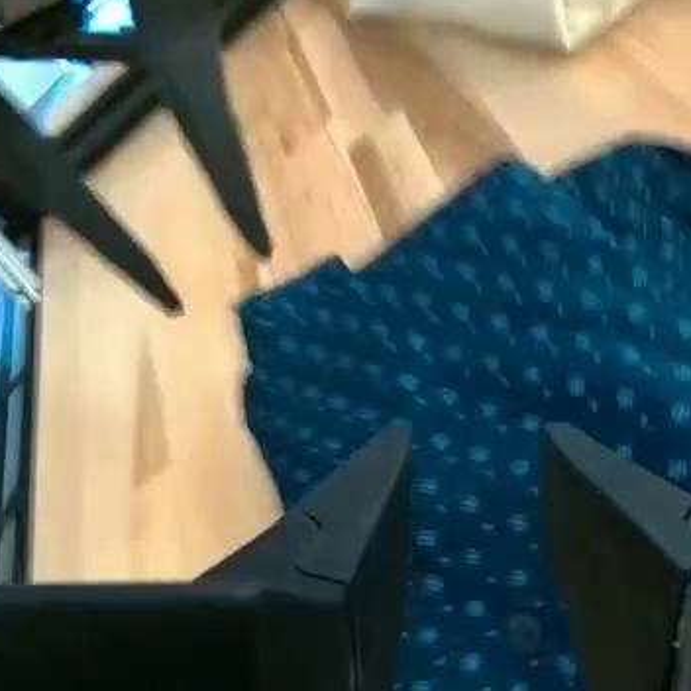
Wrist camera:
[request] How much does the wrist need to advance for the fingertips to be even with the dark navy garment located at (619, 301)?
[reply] 15.1 cm
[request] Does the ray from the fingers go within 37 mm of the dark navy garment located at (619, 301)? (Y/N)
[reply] N
